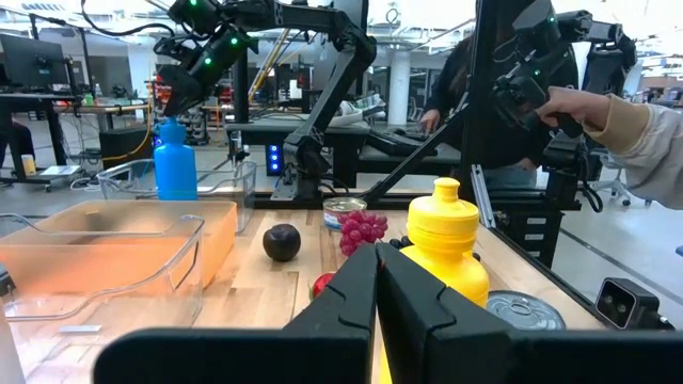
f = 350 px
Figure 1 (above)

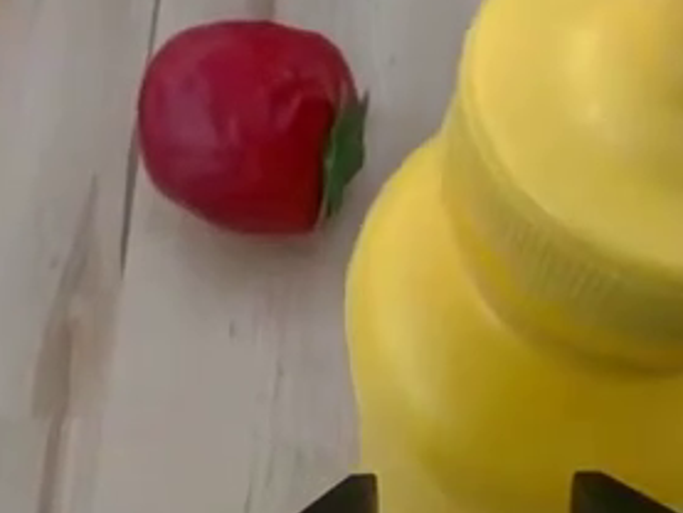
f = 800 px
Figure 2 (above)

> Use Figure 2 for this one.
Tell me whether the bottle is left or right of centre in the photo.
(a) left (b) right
(b) right
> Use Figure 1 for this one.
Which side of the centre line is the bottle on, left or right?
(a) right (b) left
(b) left
